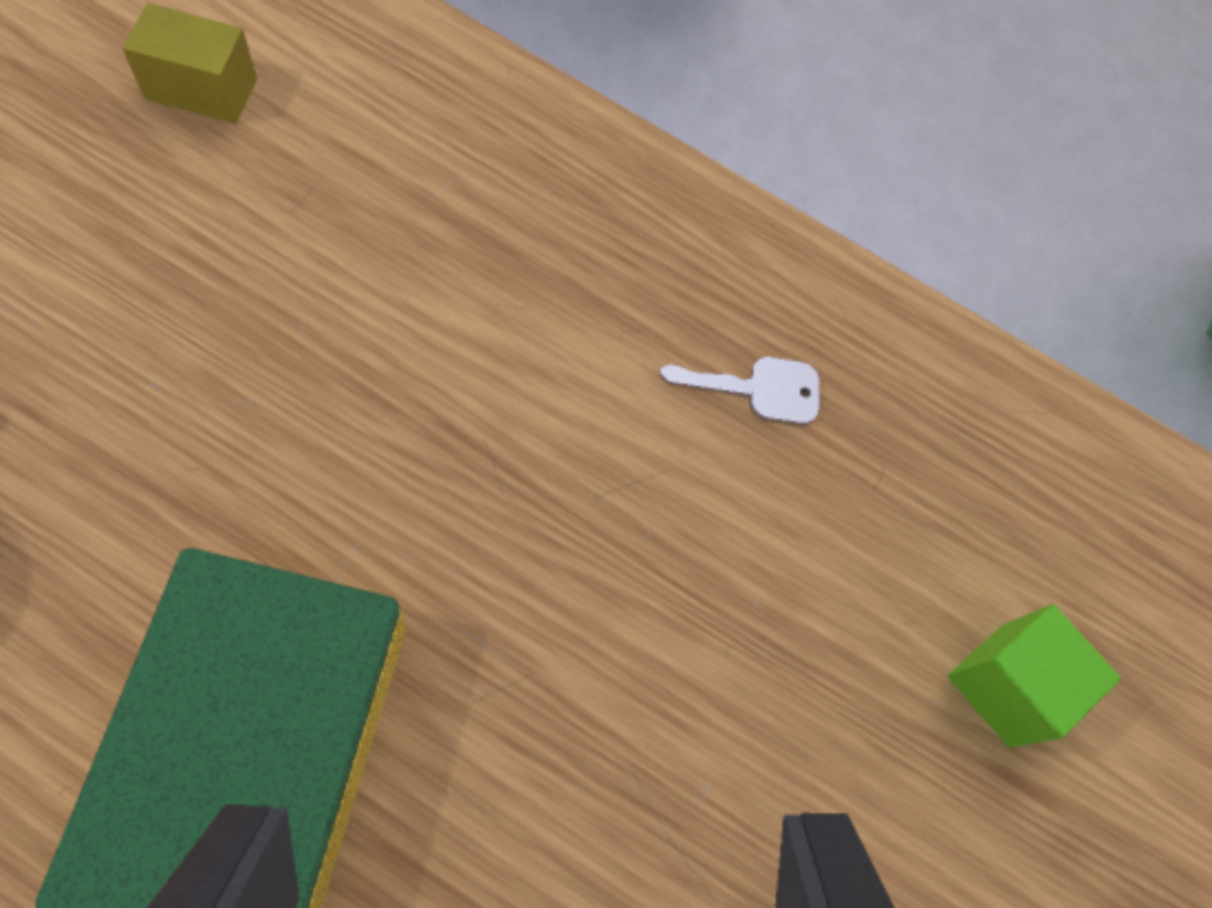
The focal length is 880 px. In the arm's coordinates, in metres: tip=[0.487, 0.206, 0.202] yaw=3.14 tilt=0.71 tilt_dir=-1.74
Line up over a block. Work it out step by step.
Block: pixel (1034, 677)
Spot straight below the gripper: (508, 850)
Gap right in the picture ≈ 0.140 m
Gap up in the picture ≈ 0.045 m
Picture right, in the arm's axes = (cos(yaw), sin(yaw)) = (cos(3.14), sin(3.14)) = (-1.000, 0.002)
Picture up, in the arm's axes = (-sin(yaw), cos(yaw)) = (-0.002, -1.000)
Move = gap right × picture right + gap up × picture up = 0.140 × (-1.000, 0.002) + 0.045 × (-0.002, -1.000) = (-0.140, -0.045) m
Target = tip + move = (0.487, 0.206) + (-0.140, -0.045) = (0.347, 0.161) m
Length of the move = √((-0.140)² + (-0.045)²) = 0.147 m
Lined up to begin with (within 0.02 m)? 0.147 ≥ 0.02, so no
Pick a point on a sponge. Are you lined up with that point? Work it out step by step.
Sponge: pixel (230, 730)
Spot straight below the gripper: (508, 850)
Gap right in the picture ≈ -0.067 m
Gap up in the picture ≈ 0.026 m
Picture right, in the arm's axes = (cos(yaw), sin(yaw)) = (cos(3.14), sin(3.14)) = (-1.000, 0.002)
Picture up, in the arm's axes = (-sin(yaw), cos(yaw)) = (-0.002, -1.000)
Move = gap right × picture right + gap up × picture up = -0.067 × (-1.000, 0.002) + 0.026 × (-0.002, -1.000) = (0.067, -0.026) m
Target = tip + move = (0.487, 0.206) + (0.067, -0.026) = (0.554, 0.180) m
Length of the move = √(0.067² + (-0.026)²) = 0.072 m
Lined up (within 0.02 m)? 0.072 ≥ 0.02, so no
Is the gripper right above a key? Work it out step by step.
Key: pixel (763, 388)
Spot straight below the gripper: (508, 850)
Gap right in the picture ≈ 0.077 m
Gap up in the picture ≈ 0.141 m
Picture right, in the arm's axes = (cos(yaw), sin(yaw)) = (cos(3.14), sin(3.14)) = (-1.000, 0.002)
Picture up, in the arm's axes = (-sin(yaw), cos(yaw)) = (-0.002, -1.000)
Move = gap right × picture right + gap up × picture up = 0.077 × (-1.000, 0.002) + 0.141 × (-0.002, -1.000) = (-0.077, -0.141) m
Target = tip + move = (0.487, 0.206) + (-0.077, -0.141) = (0.410, 0.065) m
Length of the move = √((-0.077)² + (-0.141)²) = 0.161 m
Lined up (within 0.02 m)? 0.161 ≥ 0.02, so no
